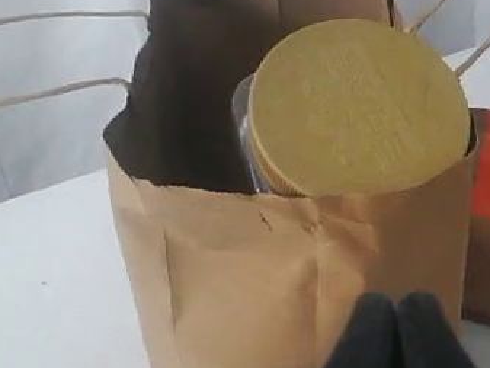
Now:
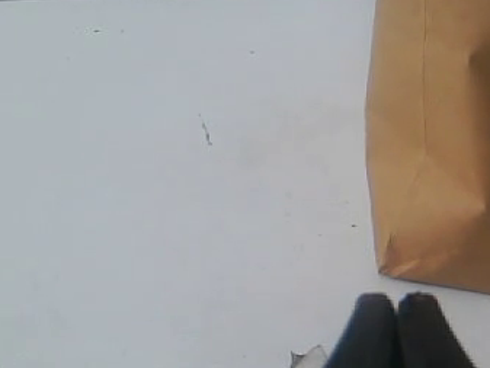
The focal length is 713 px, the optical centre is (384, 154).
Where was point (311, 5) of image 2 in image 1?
[99, 192]
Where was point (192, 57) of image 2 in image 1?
out of view
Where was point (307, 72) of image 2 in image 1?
[106, 290]
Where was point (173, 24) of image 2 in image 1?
out of view
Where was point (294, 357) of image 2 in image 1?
out of view
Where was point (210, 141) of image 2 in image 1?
out of view
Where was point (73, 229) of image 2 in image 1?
out of view
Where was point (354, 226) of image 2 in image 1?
out of view
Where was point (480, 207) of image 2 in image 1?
out of view
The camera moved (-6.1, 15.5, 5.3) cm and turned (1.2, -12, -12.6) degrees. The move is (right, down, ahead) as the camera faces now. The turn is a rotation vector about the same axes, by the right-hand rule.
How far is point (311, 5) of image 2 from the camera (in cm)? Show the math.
Match in image 1: (99, 192)
Lens distortion: small
Corrected for the turn = (99, 192) rotated by (-1.2, 12, 12.6) degrees = (257, 161)
Shift in y = 161 - 5 = 156 px
Pixels from centre = 161 - 154 = 7 px
Depth = (focal length · move down - pixels from centre · move ahead) / shift = (713 · 15.5 - 7 · 5.3) / 156 = (11051.5 - 37.1) / 156 = 11014.4 / 156 = 70.6 cm
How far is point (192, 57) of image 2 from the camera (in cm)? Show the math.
Match in image 1: out of view, so can't triangulate
Depth by eye ≈ 58.9 cm
